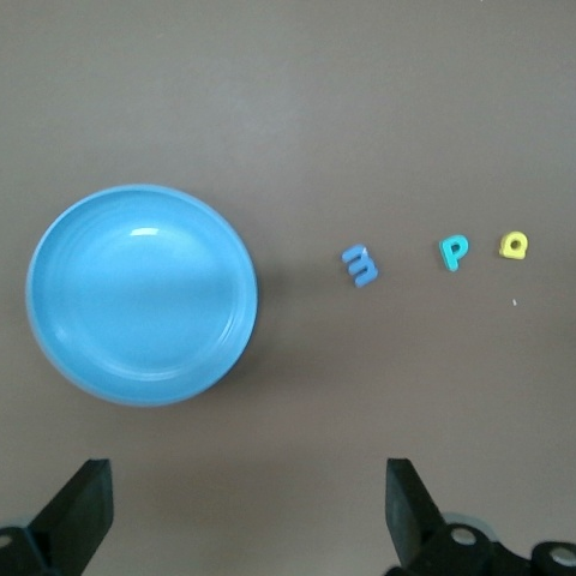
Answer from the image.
How far from the tips of my gripper is the blue plate at [143, 294]?
[A] 174 millimetres
[B] 292 millimetres
[C] 104 millimetres
B

